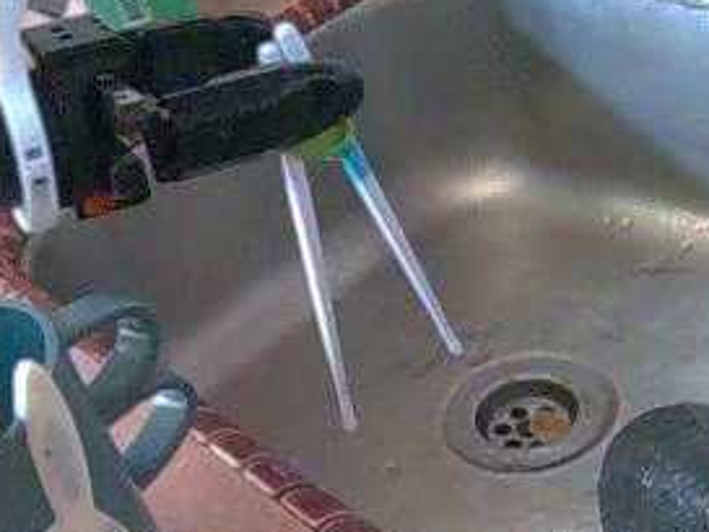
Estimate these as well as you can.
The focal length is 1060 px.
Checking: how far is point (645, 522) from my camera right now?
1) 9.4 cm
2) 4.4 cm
1
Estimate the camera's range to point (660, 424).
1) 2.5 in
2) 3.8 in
2
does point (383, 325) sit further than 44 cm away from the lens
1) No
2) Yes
2
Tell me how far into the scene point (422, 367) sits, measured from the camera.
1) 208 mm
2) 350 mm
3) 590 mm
3
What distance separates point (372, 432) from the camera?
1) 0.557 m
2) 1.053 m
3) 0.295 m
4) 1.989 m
1
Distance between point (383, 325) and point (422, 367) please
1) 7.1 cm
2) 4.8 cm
2
